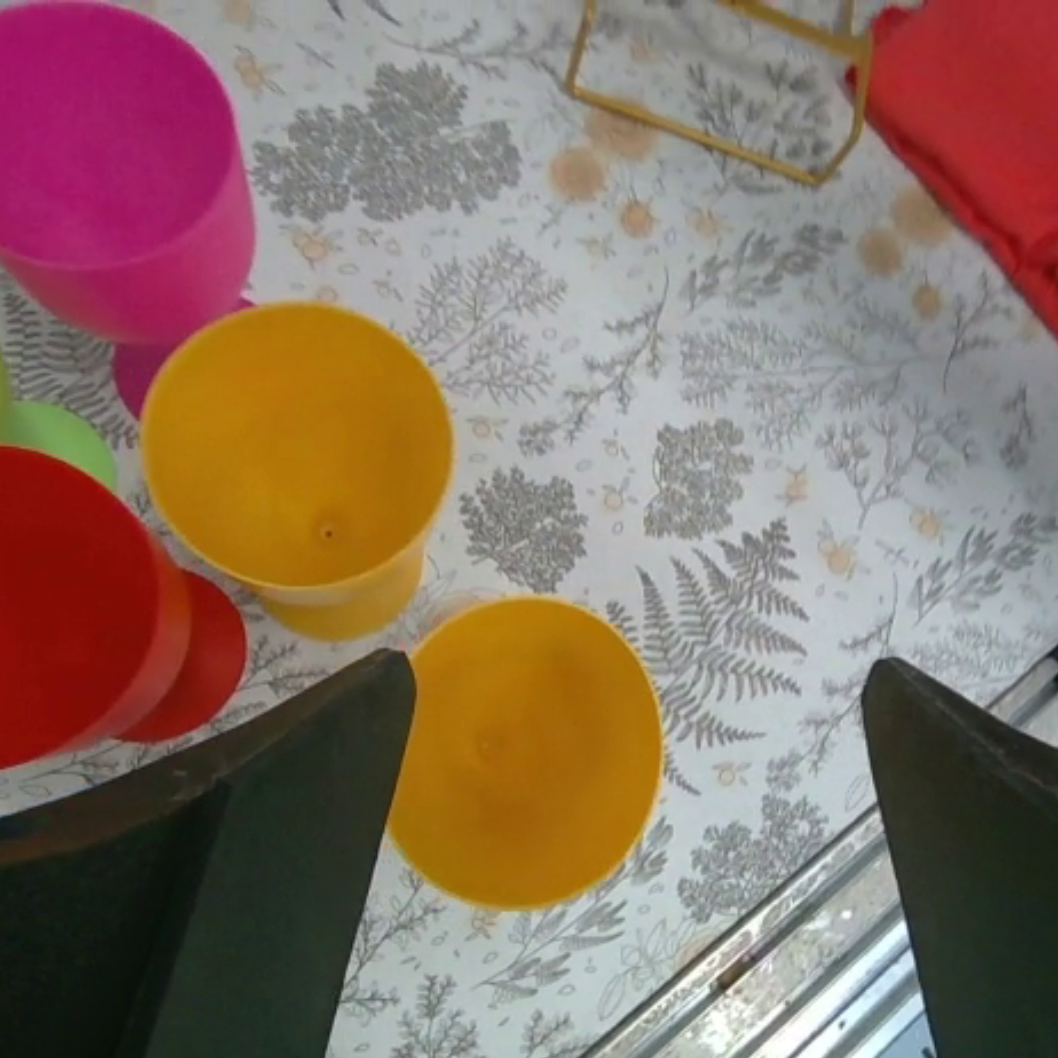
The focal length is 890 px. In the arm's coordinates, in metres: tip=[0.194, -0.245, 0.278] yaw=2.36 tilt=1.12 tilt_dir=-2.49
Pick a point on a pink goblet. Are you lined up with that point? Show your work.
Pink goblet: pixel (76, 138)
Spot straight below the gripper: (497, 727)
Error right in the image: about -0.151 m
Error up in the image: about 0.187 m
Image right, in the arm's axes = (cos(yaw), sin(yaw)) = (cos(2.36), sin(2.36)) = (-0.710, 0.704)
Image up, in the arm's axes = (-sin(yaw), cos(yaw)) = (-0.704, -0.710)
Move = error right * image right + error up * image up = -0.151 * (-0.710, 0.704) + 0.187 * (-0.704, -0.710) = (-0.024, -0.239) m
Target = tip + move = (0.194, -0.245) + (-0.024, -0.239) = (0.170, -0.484) m
Distance to move = sqrt((-0.024)^2 + (-0.239)^2) = 0.240 m
Lined up (within 0.02 m)? 0.240 >= 0.02, so no
